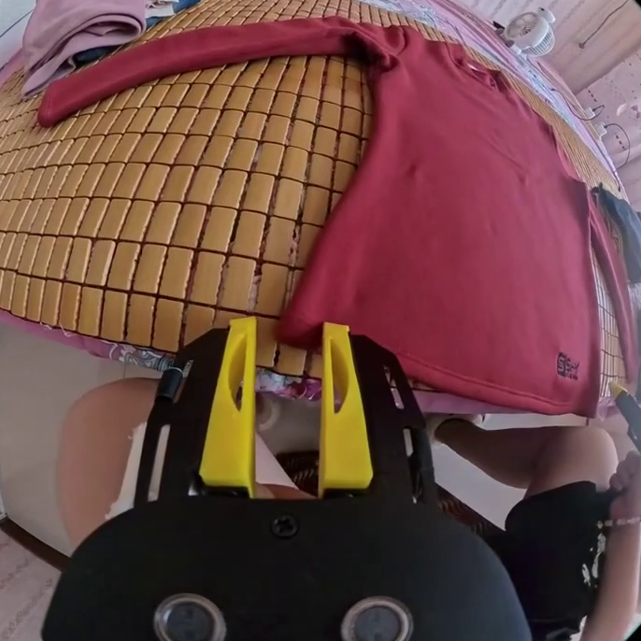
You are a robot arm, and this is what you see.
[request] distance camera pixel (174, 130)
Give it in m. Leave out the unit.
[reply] 0.174
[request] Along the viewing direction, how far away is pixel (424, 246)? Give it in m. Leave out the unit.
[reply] 0.207
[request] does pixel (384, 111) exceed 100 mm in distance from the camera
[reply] Yes.
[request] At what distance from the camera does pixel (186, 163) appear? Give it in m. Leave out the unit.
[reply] 0.174
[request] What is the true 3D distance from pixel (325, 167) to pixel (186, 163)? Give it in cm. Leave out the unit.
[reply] 11.6
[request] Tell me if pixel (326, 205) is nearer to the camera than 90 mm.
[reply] No.
